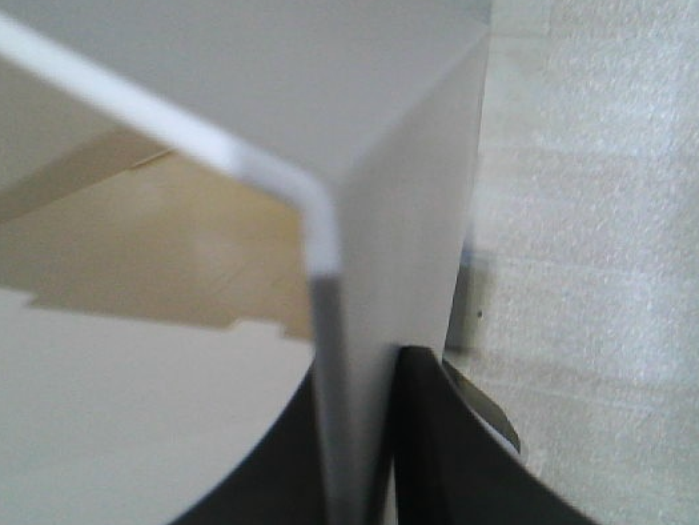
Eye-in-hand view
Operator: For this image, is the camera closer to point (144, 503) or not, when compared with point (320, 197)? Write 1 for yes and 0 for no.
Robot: 0
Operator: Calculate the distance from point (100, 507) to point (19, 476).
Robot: 33 millimeters
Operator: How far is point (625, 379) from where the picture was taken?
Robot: 782 millimeters
